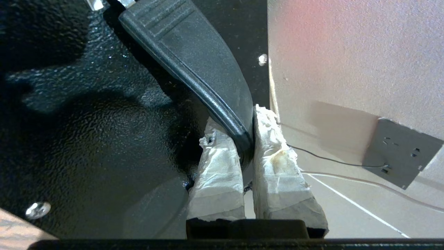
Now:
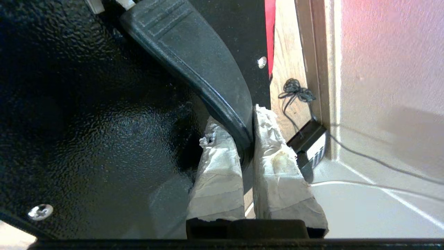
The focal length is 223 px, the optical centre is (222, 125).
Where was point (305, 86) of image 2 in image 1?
hidden
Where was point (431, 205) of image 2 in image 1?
[355, 191]
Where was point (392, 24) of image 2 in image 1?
[296, 33]
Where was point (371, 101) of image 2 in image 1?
[297, 98]
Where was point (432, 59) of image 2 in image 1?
[325, 60]
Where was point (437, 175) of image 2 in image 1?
[352, 161]
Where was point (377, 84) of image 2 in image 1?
[297, 83]
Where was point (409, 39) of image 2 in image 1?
[308, 45]
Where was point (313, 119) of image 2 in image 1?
hidden
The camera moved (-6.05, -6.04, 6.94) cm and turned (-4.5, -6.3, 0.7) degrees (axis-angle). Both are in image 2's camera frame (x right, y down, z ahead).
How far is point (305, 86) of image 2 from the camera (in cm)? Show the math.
Match in image 1: hidden, so can't triangulate
Estimated depth ≈ 55.2 cm
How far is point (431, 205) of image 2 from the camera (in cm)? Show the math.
Match in image 1: (355, 191)
Lens distortion: too large to triangulate
Estimated depth ≈ 55.8 cm
